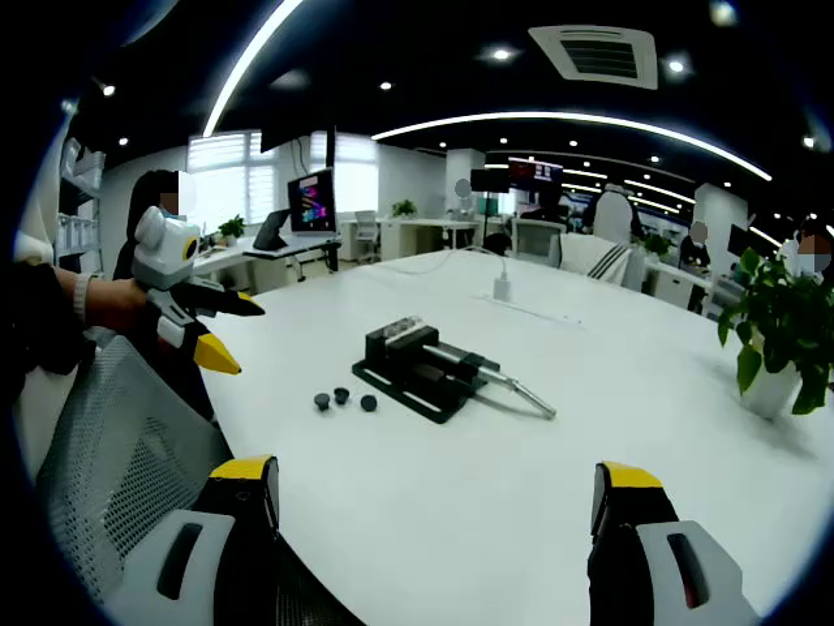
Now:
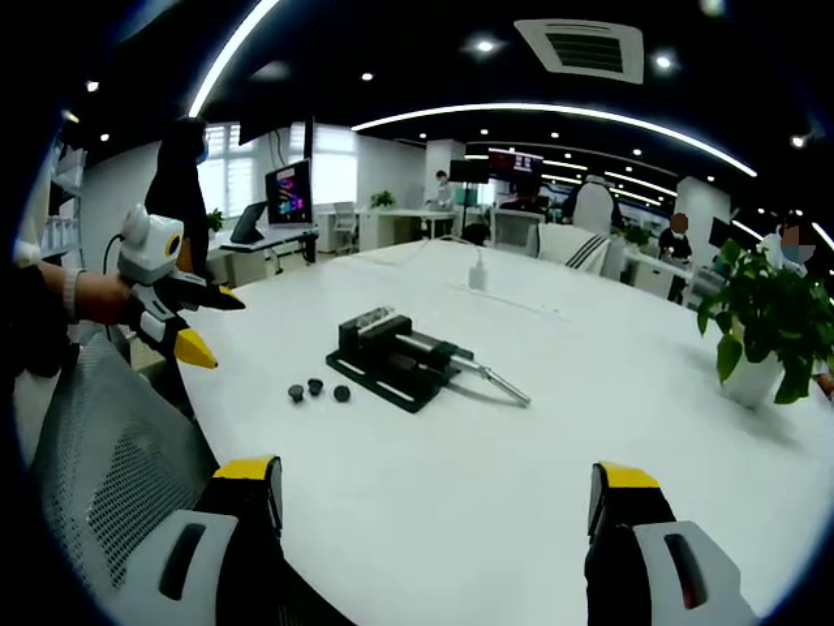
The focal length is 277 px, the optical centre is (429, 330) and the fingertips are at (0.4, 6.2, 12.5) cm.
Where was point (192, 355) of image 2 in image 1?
[213, 361]
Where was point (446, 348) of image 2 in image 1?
[473, 360]
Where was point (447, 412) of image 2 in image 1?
[474, 423]
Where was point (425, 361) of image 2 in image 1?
[453, 372]
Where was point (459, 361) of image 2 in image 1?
[486, 373]
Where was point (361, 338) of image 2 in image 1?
[388, 348]
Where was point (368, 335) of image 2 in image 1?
[395, 346]
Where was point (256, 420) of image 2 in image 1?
[280, 427]
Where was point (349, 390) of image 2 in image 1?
[376, 400]
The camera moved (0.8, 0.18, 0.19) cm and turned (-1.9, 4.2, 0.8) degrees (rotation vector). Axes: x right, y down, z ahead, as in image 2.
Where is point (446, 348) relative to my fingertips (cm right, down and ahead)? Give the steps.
Match in image 1: (473, 360)
Lens distortion: small
Corrected for the turn = (473, 360) rotated by (1.9, -4.2, -0.8) degrees = (453, 350)
Parallax in x = 453 - 446 = 7 px, too small to triangulate
Depth ≈ 30.1 cm
Right of the camera = (x - centre x) * depth / focal length = (446 - 429) * 30.1 / 277 = 1.8 cm
Down from the camera = (y - centre y) * depth / focal length = (348 - 330) * 30.1 / 277 = 2.0 cm
Offset = (right, down, depth) - fingertips = (1.8, 2.0, 30.1) - (0.4, 6.2, 12.5) = (1.4, -4.2, 17.6) cm
Is that point where the fingertips would close? no
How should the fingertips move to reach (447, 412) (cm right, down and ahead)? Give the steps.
Match in image 1: (474, 423)
Lens distortion: small
Corrected for the turn = (474, 423) rotated by (1.9, -4.2, -0.8) degrees = (454, 412)
Parallax in x = 454 - 447 = 7 px, too small to triangulate
Depth ≈ 26.8 cm
Right of the camera ≈ 1.8 cm
Down from the camera ≈ 8.2 cm
Offset = (right, down, depth) - fingertips = (1.8, 8.2, 26.8) - (0.4, 6.2, 12.5) = (1.4, 2.0, 14.3) cm
Is that point where the fingertips would close? no
